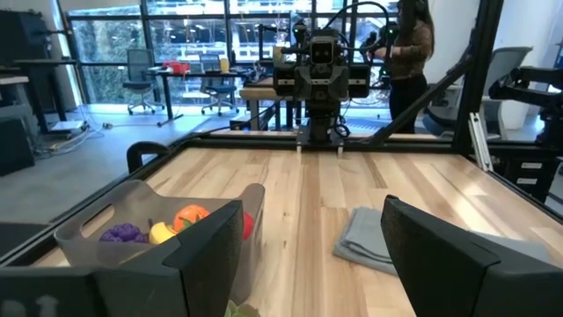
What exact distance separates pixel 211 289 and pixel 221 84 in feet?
15.233

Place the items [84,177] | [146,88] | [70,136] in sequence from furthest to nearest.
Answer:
[146,88], [70,136], [84,177]

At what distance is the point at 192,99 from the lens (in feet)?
15.112

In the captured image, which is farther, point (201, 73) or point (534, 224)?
point (201, 73)

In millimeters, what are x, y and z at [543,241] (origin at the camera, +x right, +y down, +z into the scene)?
(358, 111, 390)

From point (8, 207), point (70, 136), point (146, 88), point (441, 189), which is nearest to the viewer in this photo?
point (441, 189)

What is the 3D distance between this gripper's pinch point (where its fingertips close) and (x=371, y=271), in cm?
27.2

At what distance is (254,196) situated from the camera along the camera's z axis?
0.369 meters

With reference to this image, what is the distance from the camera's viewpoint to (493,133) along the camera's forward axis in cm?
225.1

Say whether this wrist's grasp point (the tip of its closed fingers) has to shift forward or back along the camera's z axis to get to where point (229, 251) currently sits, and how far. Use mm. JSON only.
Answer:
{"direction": "back", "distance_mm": 22}

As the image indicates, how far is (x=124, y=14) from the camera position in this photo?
4.215m

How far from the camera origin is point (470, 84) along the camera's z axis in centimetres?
66.4

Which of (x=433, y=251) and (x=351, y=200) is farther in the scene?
(x=351, y=200)

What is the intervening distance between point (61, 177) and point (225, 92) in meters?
2.434

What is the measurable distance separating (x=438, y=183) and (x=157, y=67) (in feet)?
15.527

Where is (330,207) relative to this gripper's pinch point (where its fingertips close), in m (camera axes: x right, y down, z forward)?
(0.068, 0.059, 0.373)

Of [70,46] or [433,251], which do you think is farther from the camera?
[70,46]

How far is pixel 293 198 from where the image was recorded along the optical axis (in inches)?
20.09

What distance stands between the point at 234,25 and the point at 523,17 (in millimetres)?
3646

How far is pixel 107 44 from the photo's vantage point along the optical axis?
4.340 meters

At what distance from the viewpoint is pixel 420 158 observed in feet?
2.287

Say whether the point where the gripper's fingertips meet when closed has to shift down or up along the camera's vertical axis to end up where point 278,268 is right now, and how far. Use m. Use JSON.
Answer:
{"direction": "down", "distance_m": 0.110}

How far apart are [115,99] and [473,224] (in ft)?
17.505

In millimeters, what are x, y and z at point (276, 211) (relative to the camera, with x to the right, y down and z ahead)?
(-13, 83, 468)

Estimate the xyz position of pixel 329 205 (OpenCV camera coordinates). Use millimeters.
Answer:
(77, 75, 486)

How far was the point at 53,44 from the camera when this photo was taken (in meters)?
3.781

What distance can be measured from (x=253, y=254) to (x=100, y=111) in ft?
17.683
